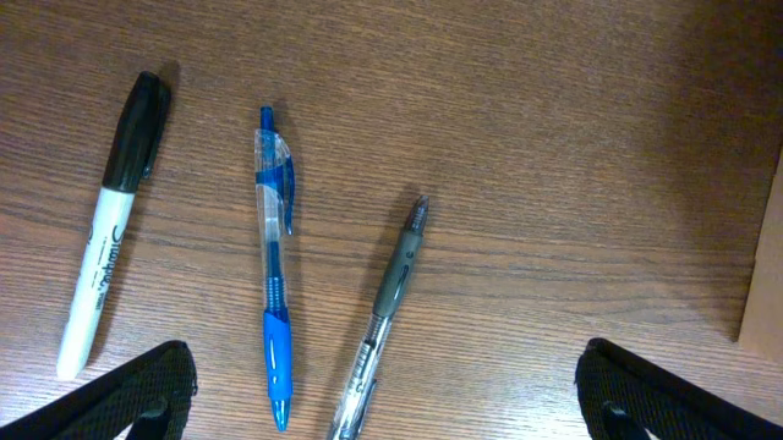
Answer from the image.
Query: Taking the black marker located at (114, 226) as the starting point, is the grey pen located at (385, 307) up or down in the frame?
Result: Down.
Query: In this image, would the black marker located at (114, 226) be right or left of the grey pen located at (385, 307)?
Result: Left.
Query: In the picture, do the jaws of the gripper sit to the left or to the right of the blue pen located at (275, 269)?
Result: Right.
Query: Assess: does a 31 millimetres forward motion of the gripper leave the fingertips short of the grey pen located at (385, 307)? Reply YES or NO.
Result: YES.
